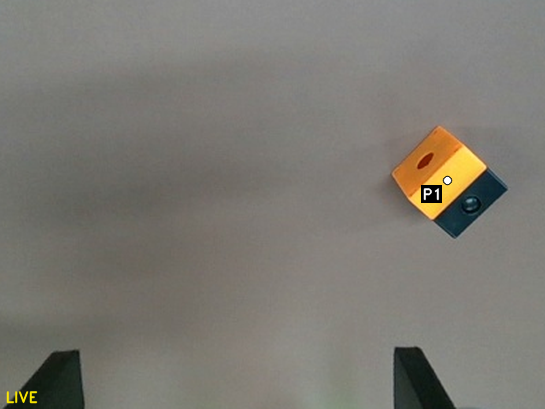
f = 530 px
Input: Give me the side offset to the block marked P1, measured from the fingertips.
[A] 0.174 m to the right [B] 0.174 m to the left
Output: [A] 0.174 m to the right
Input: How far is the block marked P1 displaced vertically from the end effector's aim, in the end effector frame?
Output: 0.006 m up
